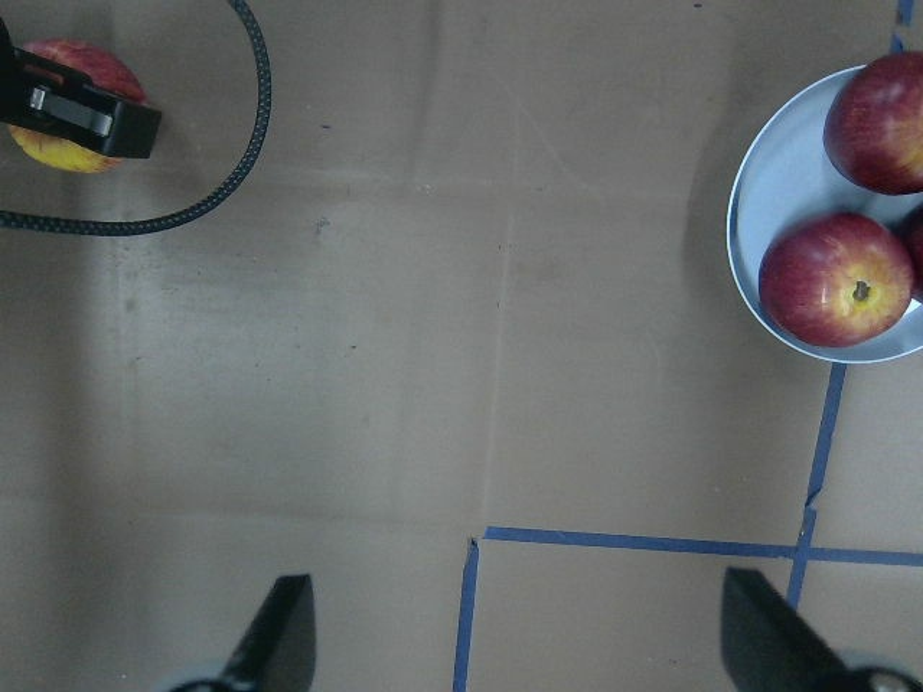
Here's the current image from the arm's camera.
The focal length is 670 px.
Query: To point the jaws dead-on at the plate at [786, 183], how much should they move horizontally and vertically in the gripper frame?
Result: The gripper should go 7.5 inches to the right and 5.4 inches up.
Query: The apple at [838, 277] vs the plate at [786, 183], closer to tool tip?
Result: That's the apple.
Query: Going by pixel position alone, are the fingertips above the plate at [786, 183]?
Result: No.
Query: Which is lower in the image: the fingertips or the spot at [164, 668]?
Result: In the image, the spot at [164, 668] appears lower than the fingertips.
